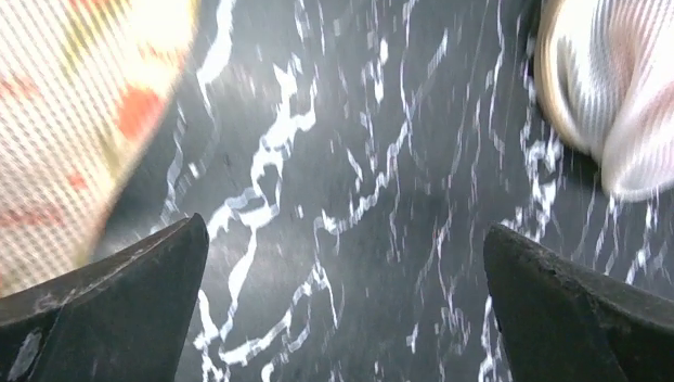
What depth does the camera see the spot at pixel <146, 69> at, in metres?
Roughly 0.181 m.
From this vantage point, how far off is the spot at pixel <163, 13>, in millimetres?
Its depth is about 182 mm.
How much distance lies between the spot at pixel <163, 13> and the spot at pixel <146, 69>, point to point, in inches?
My estimate is 0.9 in.
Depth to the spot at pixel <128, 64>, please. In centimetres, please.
Roughly 17.6 cm.
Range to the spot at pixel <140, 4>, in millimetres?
175 mm from the camera.
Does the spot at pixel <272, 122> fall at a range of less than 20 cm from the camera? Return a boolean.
False
